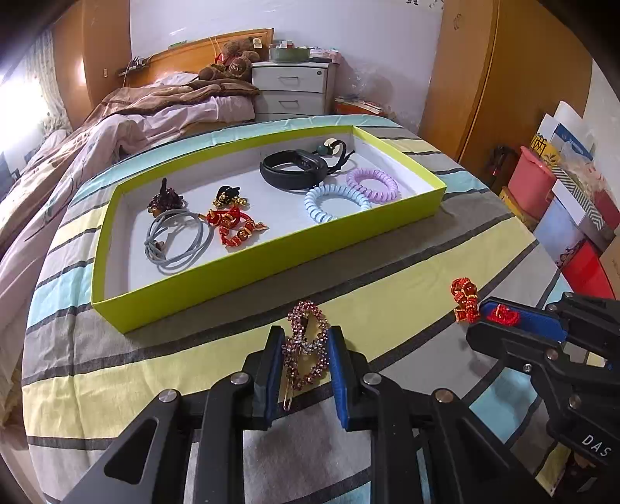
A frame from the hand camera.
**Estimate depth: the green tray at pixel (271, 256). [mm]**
134 millimeters.

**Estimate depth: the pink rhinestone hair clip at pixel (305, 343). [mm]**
121 millimeters.

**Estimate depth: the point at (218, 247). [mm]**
161 millimeters.

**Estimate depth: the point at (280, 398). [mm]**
107 millimeters.

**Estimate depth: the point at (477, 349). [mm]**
96 millimeters.

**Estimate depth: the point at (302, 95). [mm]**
970 millimeters.

